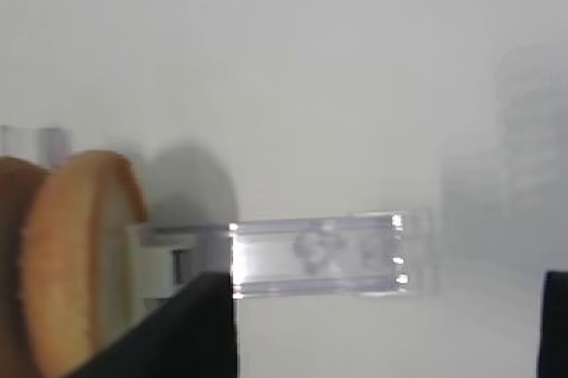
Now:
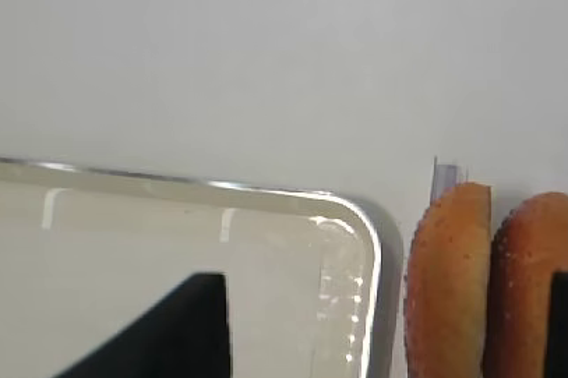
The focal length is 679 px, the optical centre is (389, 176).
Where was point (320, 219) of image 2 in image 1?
out of view
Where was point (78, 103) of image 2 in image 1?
out of view
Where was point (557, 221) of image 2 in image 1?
[65, 183]
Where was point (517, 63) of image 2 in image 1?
[110, 4]
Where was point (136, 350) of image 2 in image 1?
on the gripper
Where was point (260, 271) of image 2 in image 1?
out of view
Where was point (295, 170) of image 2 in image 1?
out of view
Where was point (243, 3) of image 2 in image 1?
out of view
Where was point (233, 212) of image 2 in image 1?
out of view
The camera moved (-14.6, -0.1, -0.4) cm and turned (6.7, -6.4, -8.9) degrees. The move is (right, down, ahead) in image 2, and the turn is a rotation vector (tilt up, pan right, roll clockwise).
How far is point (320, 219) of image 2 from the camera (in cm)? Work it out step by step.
Match in image 1: out of view, so can't triangulate
Depth ≈ 34.3 cm
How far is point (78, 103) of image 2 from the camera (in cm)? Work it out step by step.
Match in image 1: out of view, so can't triangulate
Depth ≈ 37.4 cm
